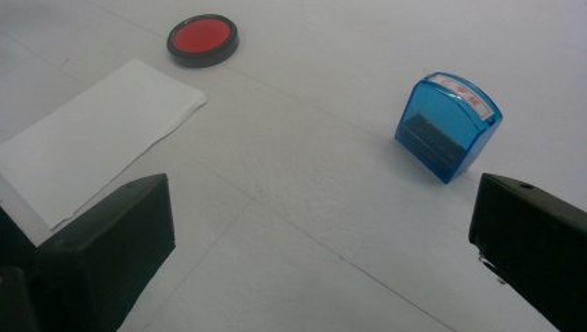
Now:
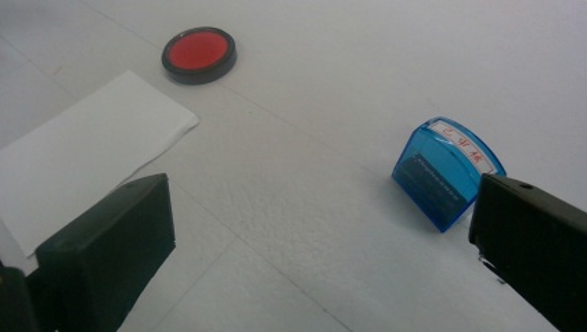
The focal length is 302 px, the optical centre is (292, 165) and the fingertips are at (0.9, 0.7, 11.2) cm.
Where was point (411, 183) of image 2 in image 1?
[414, 140]
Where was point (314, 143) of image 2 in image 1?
[319, 112]
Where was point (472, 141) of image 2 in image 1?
[469, 88]
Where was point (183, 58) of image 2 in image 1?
[187, 43]
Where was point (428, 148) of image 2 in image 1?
[429, 101]
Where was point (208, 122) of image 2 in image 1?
[216, 100]
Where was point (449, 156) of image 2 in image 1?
[449, 103]
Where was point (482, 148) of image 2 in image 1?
[479, 94]
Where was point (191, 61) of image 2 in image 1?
[196, 45]
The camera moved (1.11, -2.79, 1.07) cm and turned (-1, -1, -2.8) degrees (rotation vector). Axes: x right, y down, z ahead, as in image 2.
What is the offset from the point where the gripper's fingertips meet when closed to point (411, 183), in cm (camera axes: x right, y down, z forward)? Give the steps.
In image 1: (414, 140)
Lens distortion: small
Without the rotation = (414, 140) rotated by (1, 1, 2.8) degrees = (422, 141)
Disparity in y = 141 - 183 = -42 px
Pixels from centre = 141 - 165 = -24 px
Depth = (focal length * move down - pixels from centre * move ahead) / disparity = (302 * (-2.79) - (-24) * 1.07) / (-42) = (-842.58 - (-25.68)) / (-42) = -816.9 / (-42) = 19.4 cm
Right of the camera = (x - centre x) * depth / focal length = (411 - 292) * 19.4 / 302 = 7.6 cm
Down from the camera = (y - centre y) * depth / focal length = (183 - 165) * 19.4 / 302 = 1.2 cm
Offset = (right, down, depth) - fingertips = (7.6, 1.2, 19.4) - (0.9, 0.7, 11.2) = (6.7, 0.5, 8.2) cm
Between the fingers? no
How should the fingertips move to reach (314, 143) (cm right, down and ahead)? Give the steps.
In image 1: (319, 112)
Lens distortion: small
Without the rotation = (319, 112) rotated by (1, 1, 2.8) degrees = (327, 108)
Disparity in y = 108 - 143 = -35 px
Pixels from centre = 108 - 165 = -57 px
Depth = (focal length * move down - pixels from centre * move ahead) / disparity = (302 * (-2.79) - (-57) * 1.07) / (-35) = (-842.58 - (-60.99)) / (-35) = -781.59 / (-35) = 22.3 cm
Right of the camera = (x - centre x) * depth / focal length = (314 - 292) * 22.3 / 302 = 1.6 cm
Down from the camera = (y - centre y) * depth / focal length = (143 - 165) * 22.3 / 302 = -1.6 cm
Offset = (right, down, depth) - fingertips = (1.6, -1.6, 22.3) - (0.9, 0.7, 11.2) = (0.7, -2.3, 11.1) cm
Between the fingers? no
